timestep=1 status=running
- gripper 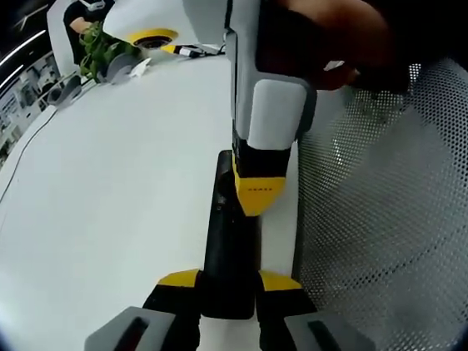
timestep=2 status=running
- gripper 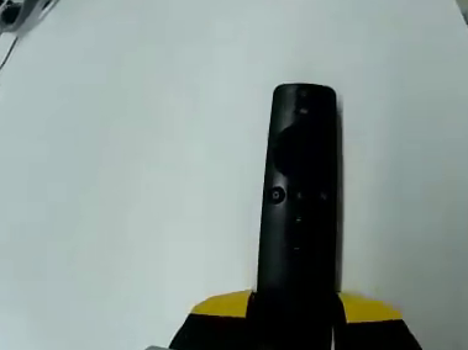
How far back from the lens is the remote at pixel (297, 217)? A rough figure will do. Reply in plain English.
109 mm or so.

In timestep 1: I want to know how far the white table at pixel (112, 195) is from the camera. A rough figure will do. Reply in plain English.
The white table at pixel (112, 195) sits about 162 mm away.

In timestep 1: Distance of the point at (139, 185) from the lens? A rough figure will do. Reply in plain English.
169 mm, roughly.

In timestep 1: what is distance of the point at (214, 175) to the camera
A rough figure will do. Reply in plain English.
Roughly 178 mm from the viewpoint.

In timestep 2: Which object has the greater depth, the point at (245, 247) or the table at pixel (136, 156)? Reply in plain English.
Farther: the table at pixel (136, 156)

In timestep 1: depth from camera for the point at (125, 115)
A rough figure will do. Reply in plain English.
Depth: 261 mm.

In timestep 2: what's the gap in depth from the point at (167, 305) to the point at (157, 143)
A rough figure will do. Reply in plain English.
Close to 31 mm.

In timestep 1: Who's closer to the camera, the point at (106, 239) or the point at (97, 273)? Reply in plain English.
The point at (97, 273), it seems.

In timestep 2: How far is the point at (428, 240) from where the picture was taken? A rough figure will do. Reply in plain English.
110 mm.

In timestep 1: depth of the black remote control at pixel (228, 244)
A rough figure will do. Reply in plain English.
It's about 122 mm away.

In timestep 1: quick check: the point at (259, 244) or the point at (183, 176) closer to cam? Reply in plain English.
It looks like the point at (259, 244) is nearer.

